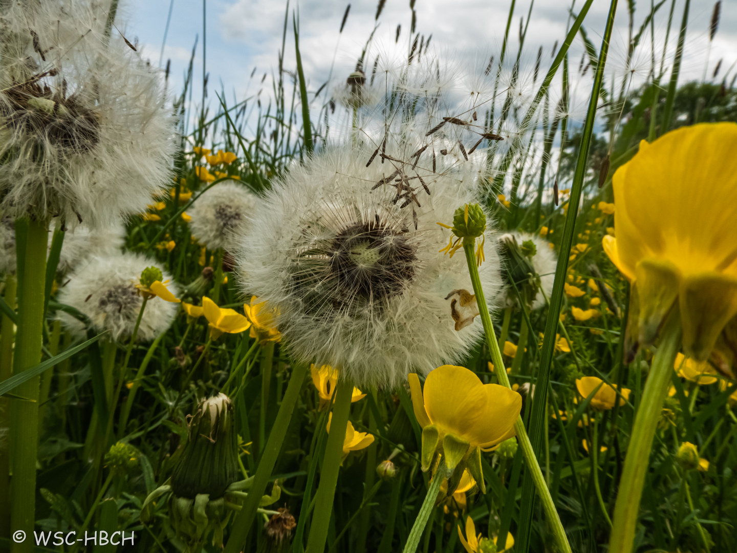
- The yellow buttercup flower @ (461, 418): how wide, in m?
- 0.024 metres or so.
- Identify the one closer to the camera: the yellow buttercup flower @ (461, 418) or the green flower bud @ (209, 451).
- The closer one is the yellow buttercup flower.
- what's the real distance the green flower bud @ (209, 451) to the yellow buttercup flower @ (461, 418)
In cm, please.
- roughly 5.8 centimetres
